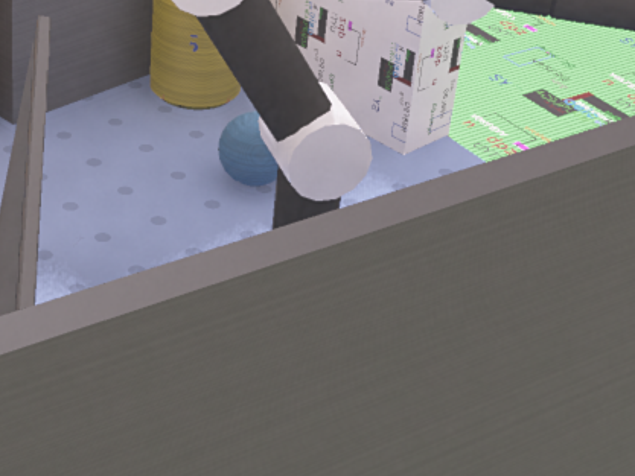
Along the viewing direction, how far away is the spot at (389,180)?
4.0 ft
Measure how far the spot at (469,136) and the ball seen at (245,152) are from each other.
5.7 ft
Of the two, the spot at (220,64) and the spot at (469,136), which one is farther back?
The spot at (469,136)
Is it the ball seen at (245,152) or the spot at (501,425) that's closer to the camera?
The spot at (501,425)
So how far away from us is the spot at (29,28) in this picture?
4.0 ft
At what distance from the camera does the spot at (392,178) appear?
4.0 ft
Between the spot at (501,425) and the spot at (220,64), what's the distance?
1.9 ft
Length of the straight line joining the spot at (392,178) and the spot at (29,28)?
1.0 ft
